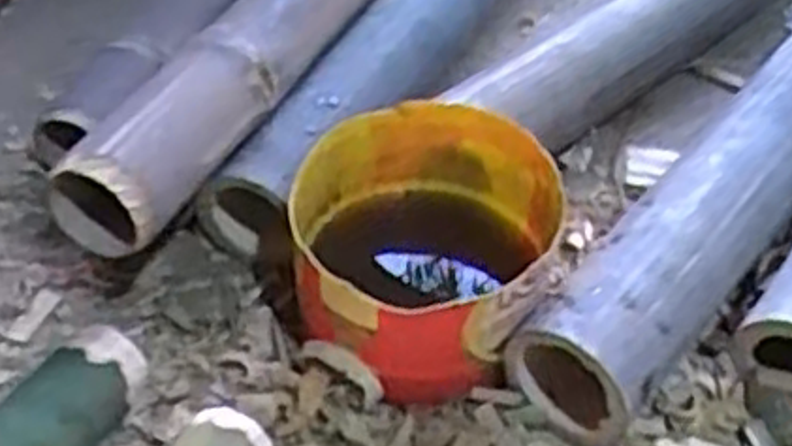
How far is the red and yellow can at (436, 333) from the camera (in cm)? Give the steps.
Opposite edges: (427, 99), (427, 402)
Physical size ~ 17.5 cm
Size in pixels = 402 - 99 = 303 px
Focal length ~ 1140 px
Distance from the camera = focal length * physical size / size in pixels = 1140 * 17.5 / 303 = 65.8 cm
